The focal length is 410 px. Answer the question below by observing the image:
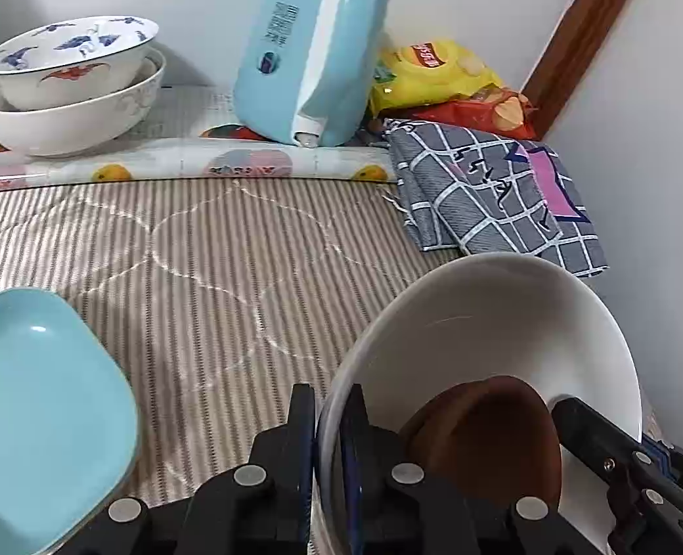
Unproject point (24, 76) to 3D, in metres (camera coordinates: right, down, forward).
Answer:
(-0.249, -0.165, 0.217)

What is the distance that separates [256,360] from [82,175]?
0.734 ft

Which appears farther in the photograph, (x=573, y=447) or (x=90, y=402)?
(x=90, y=402)

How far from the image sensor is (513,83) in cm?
60.5

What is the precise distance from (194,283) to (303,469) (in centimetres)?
22.8

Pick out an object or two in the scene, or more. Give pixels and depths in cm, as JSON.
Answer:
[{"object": "folded checked cloth", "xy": [496, 192], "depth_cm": 40.7}, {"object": "fruit-print mat", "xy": [121, 165], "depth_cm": 30.3}, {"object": "large white bowl", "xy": [502, 323], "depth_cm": 14.0}, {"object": "light blue kettle", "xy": [312, 47], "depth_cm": 32.1}, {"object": "light blue dish", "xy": [16, 421], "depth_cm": 17.0}]

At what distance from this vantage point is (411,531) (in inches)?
2.59

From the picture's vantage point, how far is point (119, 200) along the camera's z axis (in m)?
0.305

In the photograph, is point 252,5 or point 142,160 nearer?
point 142,160

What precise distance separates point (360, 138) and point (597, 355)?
15.09 inches

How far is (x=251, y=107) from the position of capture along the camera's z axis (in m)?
0.384

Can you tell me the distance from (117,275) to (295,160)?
0.623ft

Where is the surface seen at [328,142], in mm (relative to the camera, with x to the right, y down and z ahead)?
(-13, -140, 404)

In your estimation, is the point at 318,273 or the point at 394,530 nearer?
the point at 394,530

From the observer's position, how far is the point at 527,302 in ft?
0.443

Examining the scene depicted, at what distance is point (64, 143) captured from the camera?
270 millimetres

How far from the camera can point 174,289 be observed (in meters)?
0.274

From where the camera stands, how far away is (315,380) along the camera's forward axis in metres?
0.267
